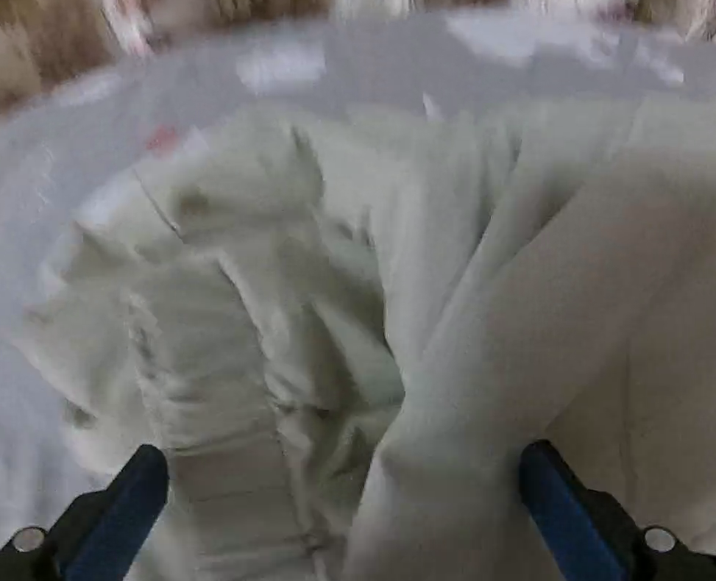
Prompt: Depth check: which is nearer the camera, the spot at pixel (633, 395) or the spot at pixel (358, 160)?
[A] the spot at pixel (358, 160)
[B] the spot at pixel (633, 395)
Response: B

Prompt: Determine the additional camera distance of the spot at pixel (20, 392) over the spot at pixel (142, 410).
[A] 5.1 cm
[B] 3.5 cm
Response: B

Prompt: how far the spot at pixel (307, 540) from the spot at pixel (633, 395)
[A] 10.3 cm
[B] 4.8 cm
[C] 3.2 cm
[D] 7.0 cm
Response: A

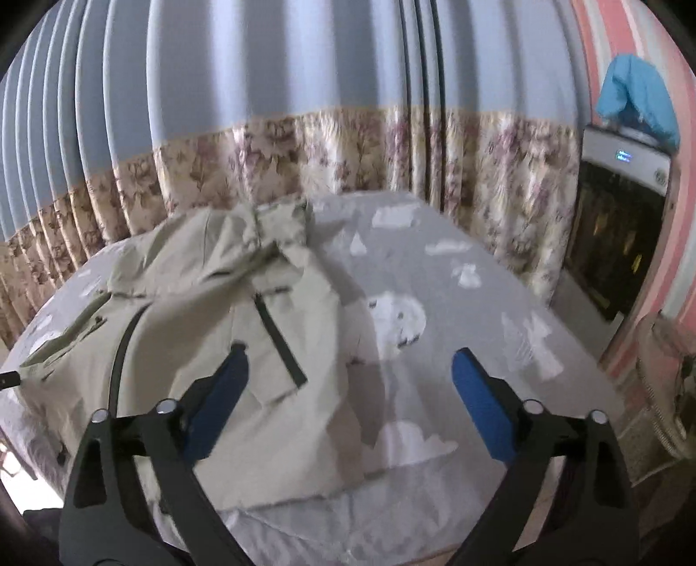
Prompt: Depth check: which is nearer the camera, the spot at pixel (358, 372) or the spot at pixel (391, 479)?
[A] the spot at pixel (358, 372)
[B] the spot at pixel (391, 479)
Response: B

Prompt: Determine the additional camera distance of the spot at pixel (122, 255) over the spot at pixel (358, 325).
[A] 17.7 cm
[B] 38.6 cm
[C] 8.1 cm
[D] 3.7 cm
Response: C

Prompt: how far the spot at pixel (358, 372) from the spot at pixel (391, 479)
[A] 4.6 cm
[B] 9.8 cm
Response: B

